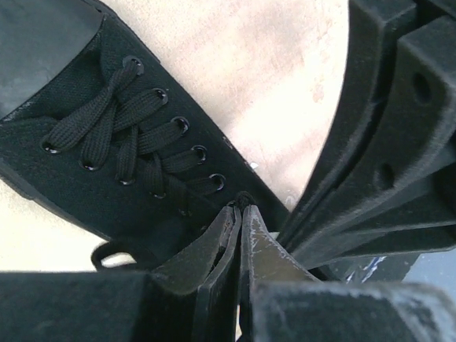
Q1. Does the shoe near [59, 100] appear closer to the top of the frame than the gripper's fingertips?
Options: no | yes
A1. yes

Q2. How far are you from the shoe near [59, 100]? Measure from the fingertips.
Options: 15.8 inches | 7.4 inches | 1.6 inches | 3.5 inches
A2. 3.5 inches

